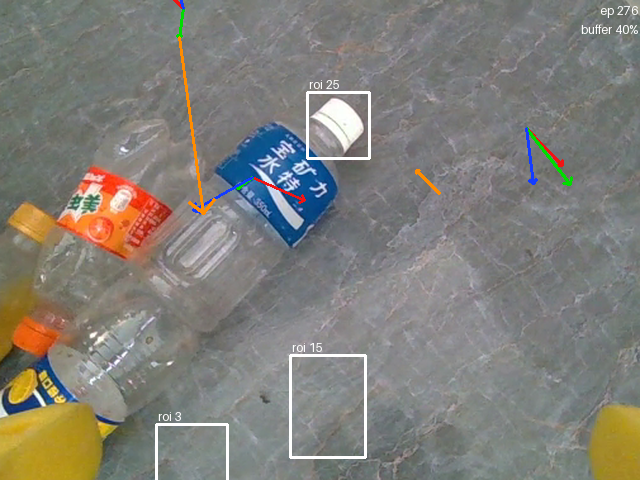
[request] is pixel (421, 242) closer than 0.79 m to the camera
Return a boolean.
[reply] True
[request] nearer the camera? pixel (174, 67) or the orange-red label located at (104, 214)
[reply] The orange-red label located at (104, 214)
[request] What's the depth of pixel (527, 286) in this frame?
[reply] 0.298 m
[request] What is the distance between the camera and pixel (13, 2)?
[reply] 0.447 m
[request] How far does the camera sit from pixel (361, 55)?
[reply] 0.375 m
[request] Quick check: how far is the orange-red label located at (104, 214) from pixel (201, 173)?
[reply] 0.065 m
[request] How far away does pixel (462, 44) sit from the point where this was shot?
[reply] 0.365 m
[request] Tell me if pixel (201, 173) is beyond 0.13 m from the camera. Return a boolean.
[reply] True
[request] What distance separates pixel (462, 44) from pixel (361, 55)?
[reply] 0.075 m
